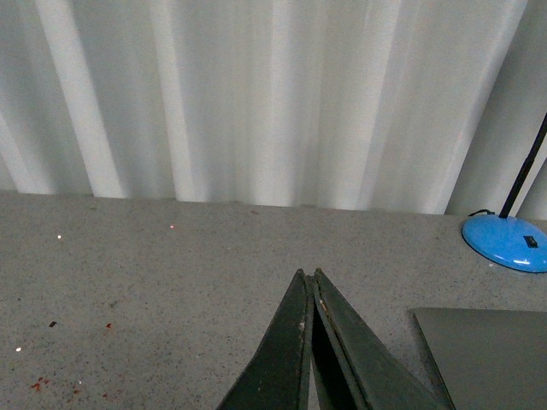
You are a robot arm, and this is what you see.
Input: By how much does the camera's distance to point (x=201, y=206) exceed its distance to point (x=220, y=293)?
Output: Point (x=201, y=206) sits 18.3cm further back.
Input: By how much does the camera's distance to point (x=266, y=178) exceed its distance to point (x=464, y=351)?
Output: Point (x=266, y=178) sits 22.7cm further back.
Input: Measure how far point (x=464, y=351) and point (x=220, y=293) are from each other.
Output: Estimated: 28.6cm.
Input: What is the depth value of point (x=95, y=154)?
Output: Around 57.4cm.
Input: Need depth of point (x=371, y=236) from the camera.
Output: It's 55.8cm away.
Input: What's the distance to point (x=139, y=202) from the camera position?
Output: I'd estimate 60.9cm.
